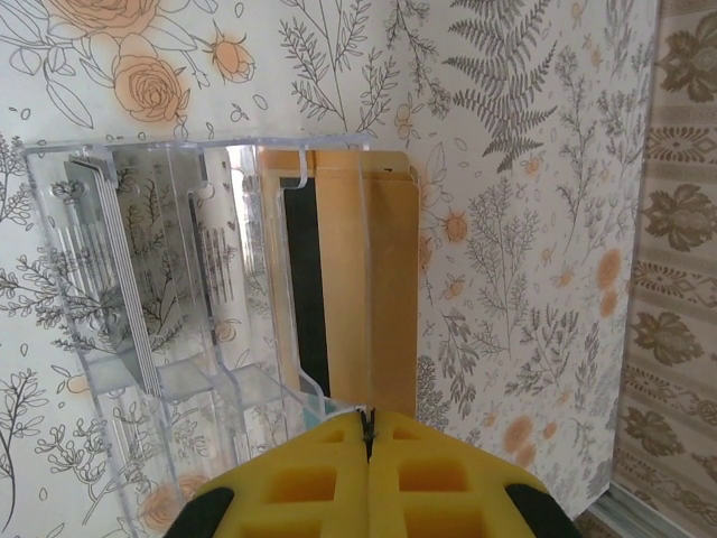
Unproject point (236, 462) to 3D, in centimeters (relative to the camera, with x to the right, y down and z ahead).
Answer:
(-7.5, 11.6, 26.2)

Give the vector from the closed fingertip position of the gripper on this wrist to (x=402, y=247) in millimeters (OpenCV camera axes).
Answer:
(11, -42, 39)

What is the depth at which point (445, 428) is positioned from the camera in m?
0.358

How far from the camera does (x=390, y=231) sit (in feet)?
0.430

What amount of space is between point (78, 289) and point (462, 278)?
0.234m

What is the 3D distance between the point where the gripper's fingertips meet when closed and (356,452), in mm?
21

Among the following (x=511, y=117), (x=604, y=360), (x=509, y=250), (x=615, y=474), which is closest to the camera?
(x=511, y=117)

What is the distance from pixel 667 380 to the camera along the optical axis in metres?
0.494

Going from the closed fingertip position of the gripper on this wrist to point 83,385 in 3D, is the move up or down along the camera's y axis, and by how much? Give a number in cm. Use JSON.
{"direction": "down", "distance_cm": 1.9}

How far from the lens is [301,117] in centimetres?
22.3

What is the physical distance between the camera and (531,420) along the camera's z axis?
0.424 metres

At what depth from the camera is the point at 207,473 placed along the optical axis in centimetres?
25.3

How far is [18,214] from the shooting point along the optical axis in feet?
0.573

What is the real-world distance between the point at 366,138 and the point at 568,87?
177 mm

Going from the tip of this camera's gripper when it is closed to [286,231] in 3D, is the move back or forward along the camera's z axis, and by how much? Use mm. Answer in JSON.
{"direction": "forward", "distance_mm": 57}

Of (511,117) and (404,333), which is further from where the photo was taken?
(511,117)

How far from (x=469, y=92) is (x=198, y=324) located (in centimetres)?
21.2

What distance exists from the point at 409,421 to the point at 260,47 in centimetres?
18.8

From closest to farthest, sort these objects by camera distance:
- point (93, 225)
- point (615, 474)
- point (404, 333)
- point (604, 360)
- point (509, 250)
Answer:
point (404, 333), point (93, 225), point (509, 250), point (604, 360), point (615, 474)

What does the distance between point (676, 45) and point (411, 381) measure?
16.17 inches

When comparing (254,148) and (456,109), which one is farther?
(456,109)

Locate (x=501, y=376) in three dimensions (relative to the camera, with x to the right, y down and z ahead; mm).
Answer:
(121, 93, 377)

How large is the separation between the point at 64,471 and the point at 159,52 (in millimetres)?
202

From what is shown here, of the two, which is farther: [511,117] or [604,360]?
[604,360]

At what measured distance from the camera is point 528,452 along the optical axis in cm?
43.9

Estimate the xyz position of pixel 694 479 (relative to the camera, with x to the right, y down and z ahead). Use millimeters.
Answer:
(391, 247, 509)

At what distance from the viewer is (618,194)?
1.283 ft
